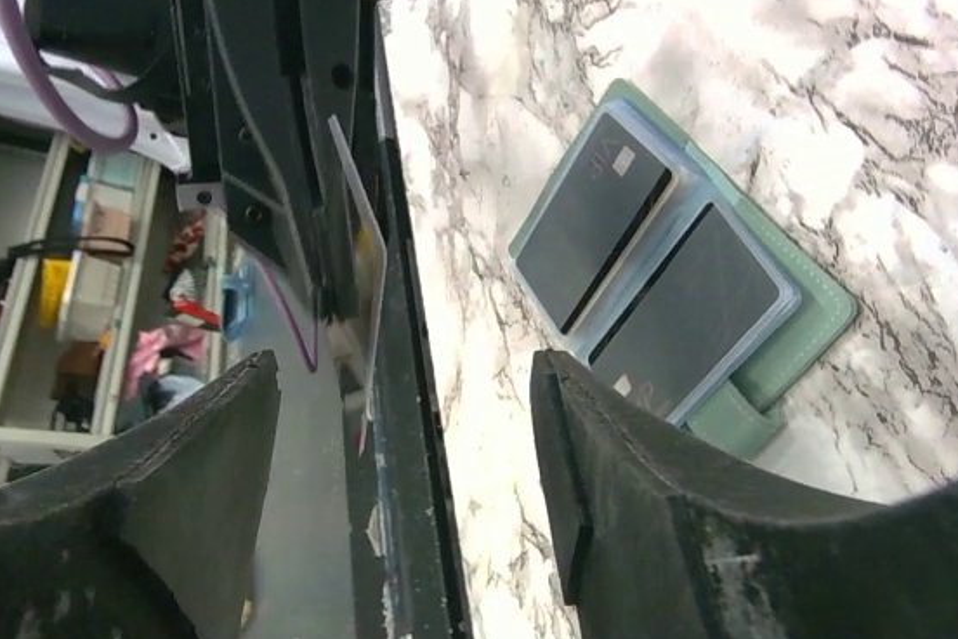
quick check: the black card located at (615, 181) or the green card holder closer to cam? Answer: green card holder
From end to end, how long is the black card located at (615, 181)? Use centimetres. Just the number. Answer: 8.4
